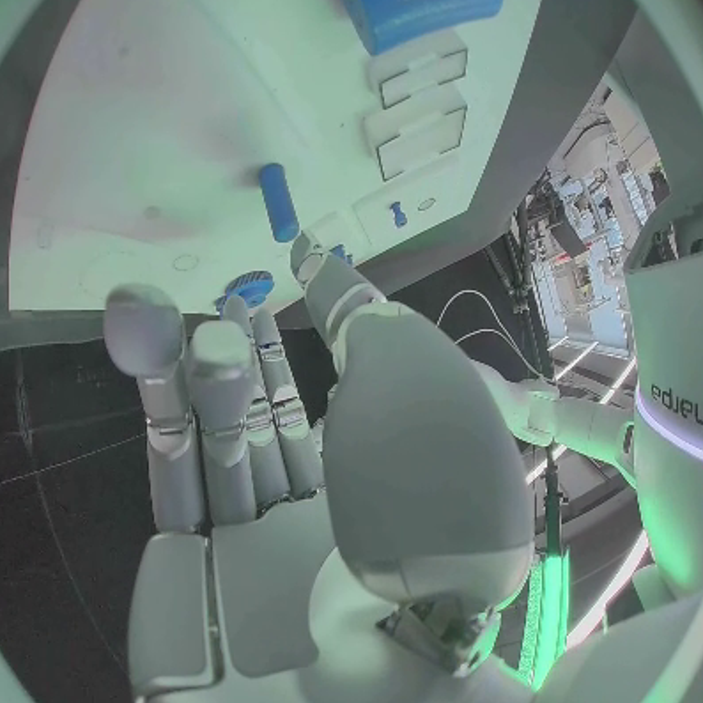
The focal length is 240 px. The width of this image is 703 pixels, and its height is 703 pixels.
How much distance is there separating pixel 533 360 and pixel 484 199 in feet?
1.803

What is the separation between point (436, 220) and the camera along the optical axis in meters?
0.331

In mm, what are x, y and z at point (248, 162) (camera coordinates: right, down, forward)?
(-62, -95, 122)

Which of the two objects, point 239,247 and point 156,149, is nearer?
point 156,149

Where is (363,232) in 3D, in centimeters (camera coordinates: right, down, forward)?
(1.6, -11.7, 28.1)

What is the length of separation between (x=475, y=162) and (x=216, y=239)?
27.2cm

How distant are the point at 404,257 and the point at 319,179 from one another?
0.328 m

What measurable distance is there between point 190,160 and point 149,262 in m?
0.097

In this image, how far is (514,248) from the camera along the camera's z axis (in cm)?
69.1

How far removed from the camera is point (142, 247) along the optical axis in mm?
130

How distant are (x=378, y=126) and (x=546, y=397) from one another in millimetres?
530

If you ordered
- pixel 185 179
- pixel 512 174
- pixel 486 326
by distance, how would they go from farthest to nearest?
pixel 486 326 → pixel 512 174 → pixel 185 179

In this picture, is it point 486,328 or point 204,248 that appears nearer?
point 204,248

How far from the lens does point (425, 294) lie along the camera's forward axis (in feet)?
2.508

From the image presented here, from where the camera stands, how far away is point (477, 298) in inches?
28.73

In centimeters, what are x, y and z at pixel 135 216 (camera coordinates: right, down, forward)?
(-13.7, -7.1, 10.5)

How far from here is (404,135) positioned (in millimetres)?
132

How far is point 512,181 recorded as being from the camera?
0.289m

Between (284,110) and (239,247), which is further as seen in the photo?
(239,247)

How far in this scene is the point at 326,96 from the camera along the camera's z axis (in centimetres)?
10.4

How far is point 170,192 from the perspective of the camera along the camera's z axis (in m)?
0.107

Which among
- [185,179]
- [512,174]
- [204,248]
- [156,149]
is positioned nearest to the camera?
[156,149]
